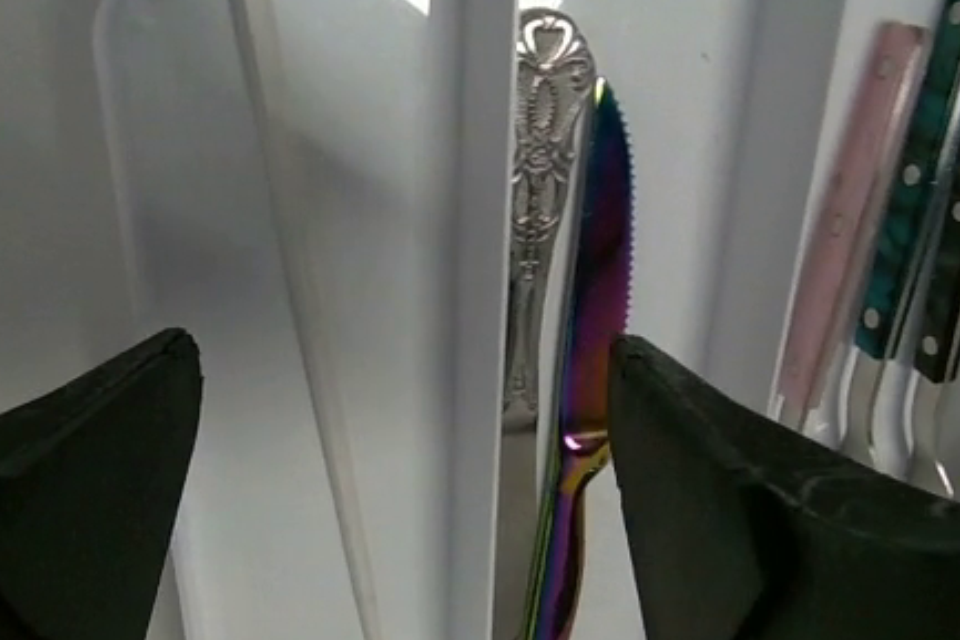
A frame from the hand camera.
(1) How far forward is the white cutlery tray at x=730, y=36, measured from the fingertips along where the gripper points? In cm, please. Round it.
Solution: 11 centimeters
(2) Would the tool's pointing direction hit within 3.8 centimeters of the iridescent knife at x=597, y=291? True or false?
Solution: false
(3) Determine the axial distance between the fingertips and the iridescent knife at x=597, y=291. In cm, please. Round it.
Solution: 6 centimeters
